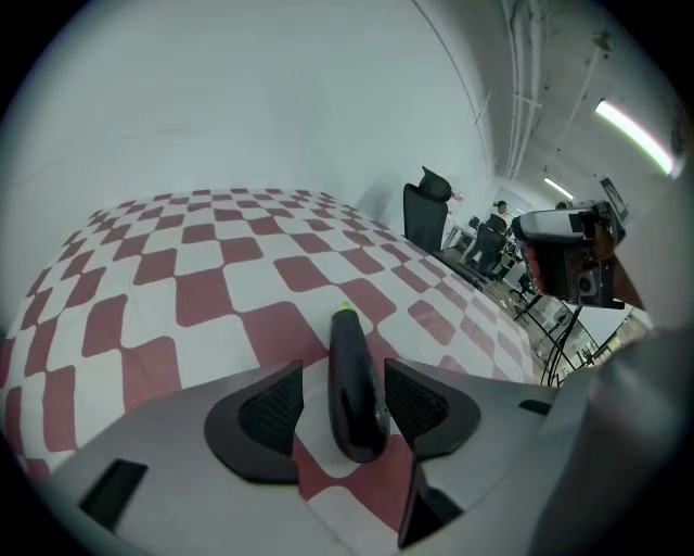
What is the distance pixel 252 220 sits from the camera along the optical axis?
342 mm

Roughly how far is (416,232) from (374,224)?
504 millimetres

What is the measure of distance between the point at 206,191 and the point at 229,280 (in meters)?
0.515

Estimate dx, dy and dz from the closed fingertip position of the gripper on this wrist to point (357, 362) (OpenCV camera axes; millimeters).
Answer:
(1, 8, 3)

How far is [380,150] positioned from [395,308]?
39.86 inches

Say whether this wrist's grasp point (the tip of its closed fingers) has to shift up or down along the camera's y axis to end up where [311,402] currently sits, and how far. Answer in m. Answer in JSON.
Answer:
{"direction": "down", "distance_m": 0.051}

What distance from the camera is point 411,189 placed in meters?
0.863

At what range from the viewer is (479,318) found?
0.969ft

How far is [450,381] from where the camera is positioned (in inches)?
2.06

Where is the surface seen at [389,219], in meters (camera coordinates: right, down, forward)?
(0.382, -0.505, 1.331)

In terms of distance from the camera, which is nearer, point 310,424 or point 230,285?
point 310,424

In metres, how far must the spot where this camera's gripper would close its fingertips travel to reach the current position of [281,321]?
0.101

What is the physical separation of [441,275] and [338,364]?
0.405 metres

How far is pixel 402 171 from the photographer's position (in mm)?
1058

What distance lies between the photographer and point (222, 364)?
116 mm

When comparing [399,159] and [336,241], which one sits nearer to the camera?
[336,241]

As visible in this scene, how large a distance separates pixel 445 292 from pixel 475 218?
4.683m

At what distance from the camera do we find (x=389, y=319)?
0.223 metres

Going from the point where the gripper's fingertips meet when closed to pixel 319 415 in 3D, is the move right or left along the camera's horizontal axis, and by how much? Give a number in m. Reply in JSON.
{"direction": "left", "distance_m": 0.029}

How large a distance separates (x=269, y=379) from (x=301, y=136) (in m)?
0.814

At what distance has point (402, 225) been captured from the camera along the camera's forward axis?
1.521 m

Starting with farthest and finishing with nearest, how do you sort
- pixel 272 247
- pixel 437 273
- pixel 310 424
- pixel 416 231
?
pixel 416 231, pixel 437 273, pixel 272 247, pixel 310 424

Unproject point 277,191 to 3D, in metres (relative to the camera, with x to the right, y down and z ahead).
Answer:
(-0.283, -0.363, 0.606)

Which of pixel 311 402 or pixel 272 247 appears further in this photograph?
pixel 272 247

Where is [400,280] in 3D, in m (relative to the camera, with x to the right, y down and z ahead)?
(0.111, 0.004, 0.319)

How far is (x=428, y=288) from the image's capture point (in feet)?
1.081

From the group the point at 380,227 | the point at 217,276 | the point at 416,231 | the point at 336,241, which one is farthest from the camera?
the point at 416,231
